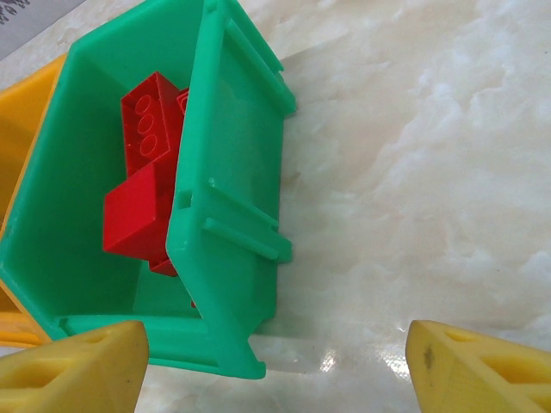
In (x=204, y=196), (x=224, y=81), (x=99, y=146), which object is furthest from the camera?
(x=99, y=146)

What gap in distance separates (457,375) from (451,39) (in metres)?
0.166

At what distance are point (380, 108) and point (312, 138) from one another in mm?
39

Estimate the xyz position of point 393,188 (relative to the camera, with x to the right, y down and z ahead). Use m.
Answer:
(0.055, -0.010, 0.159)

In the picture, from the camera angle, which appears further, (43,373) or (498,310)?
(498,310)

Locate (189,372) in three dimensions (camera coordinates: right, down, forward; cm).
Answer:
(-4.6, 8.7, 18.0)

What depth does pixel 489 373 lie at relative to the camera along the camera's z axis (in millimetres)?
63

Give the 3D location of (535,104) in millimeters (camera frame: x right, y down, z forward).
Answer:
(109, -44, 141)

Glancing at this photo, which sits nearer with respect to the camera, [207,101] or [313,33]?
[207,101]

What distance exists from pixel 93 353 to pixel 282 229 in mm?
120

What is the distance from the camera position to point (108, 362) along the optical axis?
0.073 meters

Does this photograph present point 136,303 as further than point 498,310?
Yes

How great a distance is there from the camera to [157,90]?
201 mm

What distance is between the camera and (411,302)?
13.9 cm

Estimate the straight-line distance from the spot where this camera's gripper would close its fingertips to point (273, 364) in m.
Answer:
0.076

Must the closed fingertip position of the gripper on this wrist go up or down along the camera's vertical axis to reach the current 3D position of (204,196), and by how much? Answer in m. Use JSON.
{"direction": "up", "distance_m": 0.040}

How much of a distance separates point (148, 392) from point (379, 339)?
5.29 inches

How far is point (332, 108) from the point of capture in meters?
0.193

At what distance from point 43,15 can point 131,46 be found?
441 mm

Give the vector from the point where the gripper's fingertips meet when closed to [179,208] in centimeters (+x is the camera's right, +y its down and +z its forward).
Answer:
(-3.2, -3.6, 1.8)

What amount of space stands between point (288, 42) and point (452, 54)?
107 millimetres

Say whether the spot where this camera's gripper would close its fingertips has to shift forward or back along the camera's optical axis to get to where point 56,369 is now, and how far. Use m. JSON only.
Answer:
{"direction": "back", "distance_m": 0.023}

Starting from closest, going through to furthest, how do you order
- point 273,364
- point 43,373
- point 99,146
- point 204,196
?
point 43,373, point 204,196, point 273,364, point 99,146

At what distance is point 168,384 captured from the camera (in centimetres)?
18.4

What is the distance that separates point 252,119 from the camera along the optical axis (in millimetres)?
161

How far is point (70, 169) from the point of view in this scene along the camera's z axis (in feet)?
0.612

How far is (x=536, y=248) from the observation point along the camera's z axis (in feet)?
0.407
